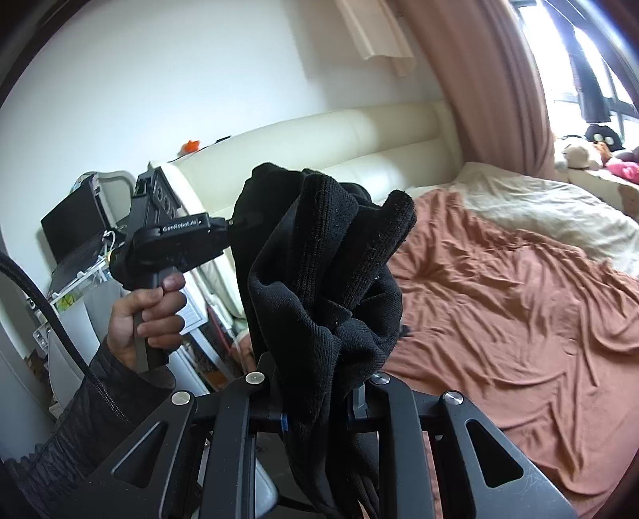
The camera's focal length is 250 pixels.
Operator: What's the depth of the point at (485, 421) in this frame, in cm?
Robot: Approx. 4.9 cm.
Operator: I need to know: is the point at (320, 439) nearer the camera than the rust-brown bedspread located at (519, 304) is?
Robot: Yes.
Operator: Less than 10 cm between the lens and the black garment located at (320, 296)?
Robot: Yes.
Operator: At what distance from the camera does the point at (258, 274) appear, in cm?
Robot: Approx. 8.1 cm.
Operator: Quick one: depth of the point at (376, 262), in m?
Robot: Approx. 0.072 m.
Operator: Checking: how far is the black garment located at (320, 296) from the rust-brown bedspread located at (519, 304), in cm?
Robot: Approx. 54.4 cm.
